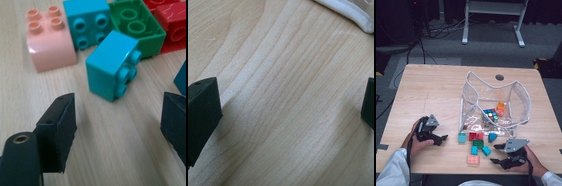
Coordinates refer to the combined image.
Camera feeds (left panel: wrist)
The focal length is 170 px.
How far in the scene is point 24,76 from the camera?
0.435 ft

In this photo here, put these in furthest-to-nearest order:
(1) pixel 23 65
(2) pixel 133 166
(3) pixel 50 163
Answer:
(1) pixel 23 65 → (2) pixel 133 166 → (3) pixel 50 163

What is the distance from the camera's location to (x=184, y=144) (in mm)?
69

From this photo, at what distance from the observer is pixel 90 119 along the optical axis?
4.35 inches

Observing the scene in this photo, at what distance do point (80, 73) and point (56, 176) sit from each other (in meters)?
0.072

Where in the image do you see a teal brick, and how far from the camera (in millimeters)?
(114, 70), 90 millimeters

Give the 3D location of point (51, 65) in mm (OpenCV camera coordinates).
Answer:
(-31, -21, 131)

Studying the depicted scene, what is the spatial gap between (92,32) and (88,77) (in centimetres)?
4.5

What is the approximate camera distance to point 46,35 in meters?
0.126

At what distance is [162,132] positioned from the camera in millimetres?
102

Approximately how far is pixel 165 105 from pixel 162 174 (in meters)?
0.040

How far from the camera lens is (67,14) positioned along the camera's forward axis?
0.385ft

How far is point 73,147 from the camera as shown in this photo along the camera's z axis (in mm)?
102

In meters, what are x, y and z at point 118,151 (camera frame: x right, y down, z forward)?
(0.015, 0.035, 0.099)

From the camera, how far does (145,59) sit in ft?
0.437

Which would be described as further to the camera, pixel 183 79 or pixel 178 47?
pixel 178 47

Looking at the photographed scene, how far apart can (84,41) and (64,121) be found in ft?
0.274
